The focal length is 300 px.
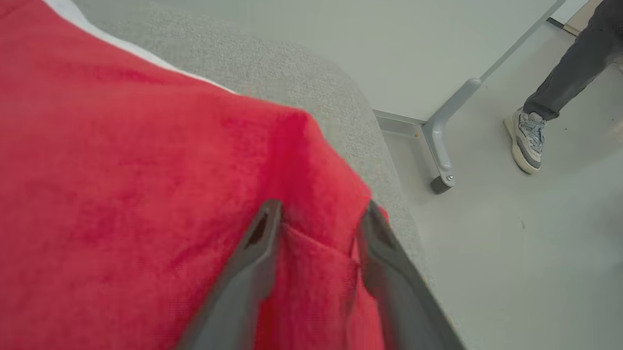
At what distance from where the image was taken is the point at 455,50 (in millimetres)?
603

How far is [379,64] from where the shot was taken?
0.618 metres

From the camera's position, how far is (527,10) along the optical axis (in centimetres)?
54.3

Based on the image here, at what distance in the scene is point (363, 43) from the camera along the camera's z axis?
1.885ft

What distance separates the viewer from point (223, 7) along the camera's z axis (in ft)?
1.600

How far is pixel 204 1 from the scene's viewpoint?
0.476m

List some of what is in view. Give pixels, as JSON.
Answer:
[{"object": "garment", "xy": [67, 176]}]

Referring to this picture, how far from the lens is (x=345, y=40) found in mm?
566

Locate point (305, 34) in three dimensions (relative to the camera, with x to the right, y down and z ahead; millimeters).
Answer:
(-11, -249, 545)

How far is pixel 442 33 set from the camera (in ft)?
1.869
